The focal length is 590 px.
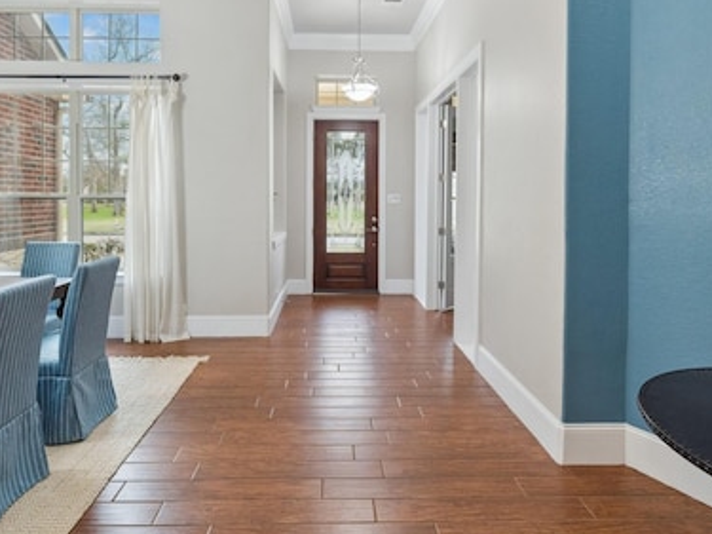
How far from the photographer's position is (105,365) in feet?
11.3

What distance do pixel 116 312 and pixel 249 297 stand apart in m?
1.16

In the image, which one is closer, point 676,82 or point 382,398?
point 676,82

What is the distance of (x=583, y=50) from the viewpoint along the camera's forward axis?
8.53 feet

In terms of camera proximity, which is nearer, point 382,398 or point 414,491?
point 414,491

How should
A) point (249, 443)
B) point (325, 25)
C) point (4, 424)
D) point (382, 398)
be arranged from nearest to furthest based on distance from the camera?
1. point (4, 424)
2. point (249, 443)
3. point (382, 398)
4. point (325, 25)

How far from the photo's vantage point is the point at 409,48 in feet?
23.3

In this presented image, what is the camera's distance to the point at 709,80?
2534 mm

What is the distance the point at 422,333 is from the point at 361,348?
2.59 feet

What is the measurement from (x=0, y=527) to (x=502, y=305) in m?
2.74

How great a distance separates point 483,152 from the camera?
155 inches

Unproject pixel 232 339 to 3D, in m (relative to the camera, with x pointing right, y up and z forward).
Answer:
(-1.07, -0.60, 5.16)

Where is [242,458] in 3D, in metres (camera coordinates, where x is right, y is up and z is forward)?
(-0.55, -0.91, 2.95)

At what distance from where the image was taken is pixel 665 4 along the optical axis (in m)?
2.53

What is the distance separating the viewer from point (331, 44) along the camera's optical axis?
701 cm

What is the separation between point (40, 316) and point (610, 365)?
253 centimetres

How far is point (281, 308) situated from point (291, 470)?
366cm

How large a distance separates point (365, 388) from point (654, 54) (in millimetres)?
2561

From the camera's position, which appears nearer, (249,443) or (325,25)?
(249,443)

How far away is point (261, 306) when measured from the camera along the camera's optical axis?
5.24m

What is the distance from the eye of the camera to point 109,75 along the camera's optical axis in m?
4.89

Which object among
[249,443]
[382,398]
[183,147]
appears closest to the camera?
[249,443]

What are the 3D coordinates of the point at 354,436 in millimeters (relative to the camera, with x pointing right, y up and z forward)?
(-13, -874, 3232)
